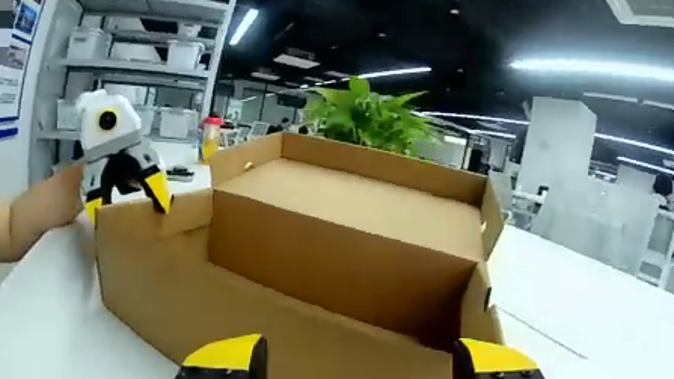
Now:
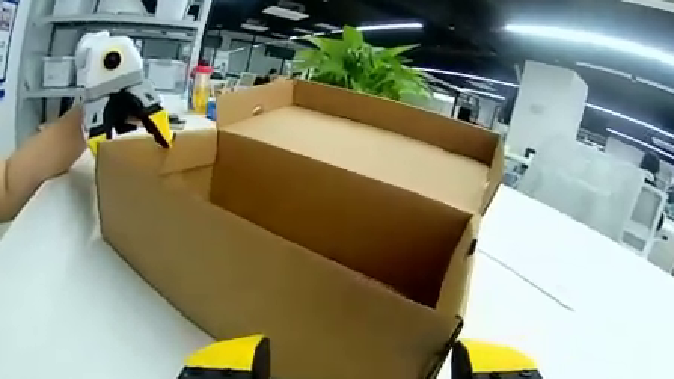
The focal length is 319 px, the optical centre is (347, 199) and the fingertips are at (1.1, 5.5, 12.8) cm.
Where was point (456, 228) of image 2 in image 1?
[462, 277]
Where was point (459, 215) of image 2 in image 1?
[463, 263]
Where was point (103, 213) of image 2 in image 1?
[102, 276]
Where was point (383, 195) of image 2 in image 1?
[381, 247]
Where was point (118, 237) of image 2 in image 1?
[118, 302]
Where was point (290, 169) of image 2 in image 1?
[283, 226]
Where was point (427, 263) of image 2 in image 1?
[437, 314]
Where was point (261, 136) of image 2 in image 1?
[253, 193]
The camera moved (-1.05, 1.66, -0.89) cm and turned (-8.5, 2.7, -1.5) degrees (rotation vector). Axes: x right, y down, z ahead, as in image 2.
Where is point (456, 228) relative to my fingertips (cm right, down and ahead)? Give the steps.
Match in image 1: (462, 277)
Lens distortion: too large to triangulate
Depth ≈ 25.0 cm
Right of the camera ≈ 8.9 cm
Down from the camera ≈ 2.4 cm
From the fingertips = (right, down, depth) − fingertips = (8.9, 2.4, 25.0) − (1.1, 5.5, 12.8) = (7.8, -3.1, 12.2) cm
Would closing now pinch that exact spot? no
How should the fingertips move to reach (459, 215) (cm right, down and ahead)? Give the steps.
Match in image 1: (463, 263)
Lens distortion: too large to triangulate
Depth ≈ 24.6 cm
Right of the camera ≈ 9.0 cm
Down from the camera ≈ 1.3 cm
From the fingertips = (right, down, depth) − fingertips = (9.0, 1.3, 24.6) − (1.1, 5.5, 12.8) = (7.9, -4.2, 11.8) cm
Would closing now pinch that exact spot? no
